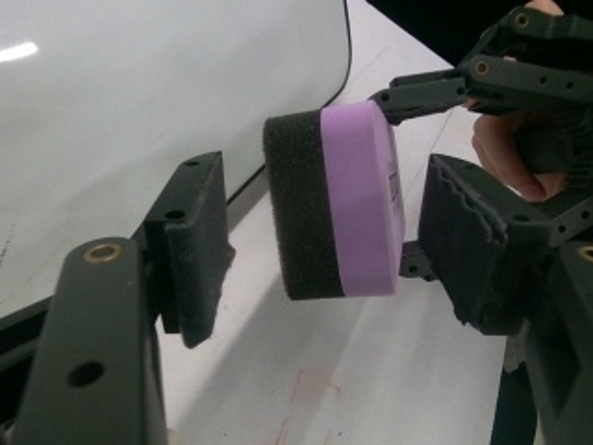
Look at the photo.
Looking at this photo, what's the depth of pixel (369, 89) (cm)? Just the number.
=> 36.3
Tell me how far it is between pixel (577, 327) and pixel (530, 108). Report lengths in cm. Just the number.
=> 11.5
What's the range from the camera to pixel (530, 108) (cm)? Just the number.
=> 15.1
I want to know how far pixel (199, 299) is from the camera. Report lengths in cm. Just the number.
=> 8.7
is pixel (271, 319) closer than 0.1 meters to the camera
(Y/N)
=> N.
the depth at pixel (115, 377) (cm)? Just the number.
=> 5.3
